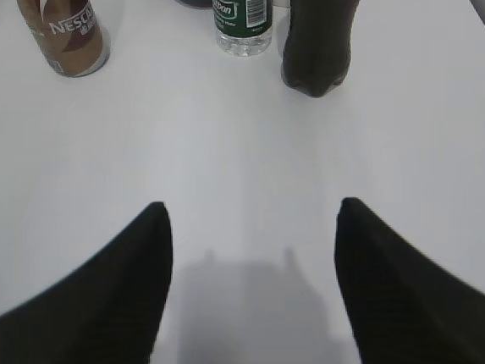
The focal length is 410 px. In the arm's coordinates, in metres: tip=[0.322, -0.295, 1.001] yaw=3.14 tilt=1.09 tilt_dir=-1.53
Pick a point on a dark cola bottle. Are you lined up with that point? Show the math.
Dark cola bottle: pixel (321, 22)
Going straight down, the gripper lands at: (272, 356)
Offset right in the image ≈ 0.048 m
Offset up in the image ≈ 0.204 m
Image right, in the arm's axes = (cos(yaw), sin(yaw)) = (cos(3.14), sin(3.14)) = (-1.000, 0.002)
Image up, in the arm's axes = (-sin(yaw), cos(yaw)) = (-0.002, -1.000)
Move = offset right × image right + offset up × image up = 0.048 × (-1.000, 0.002) + 0.204 × (-0.002, -1.000) = (-0.048, -0.204) m
New position = tip + move = (0.322, -0.295) + (-0.048, -0.204) = (0.274, -0.499) m
Length of the move = √((-0.048)² + (-0.204)²) = 0.210 m
Lined up (within 0.02 m)? 0.210 ≥ 0.02, so no
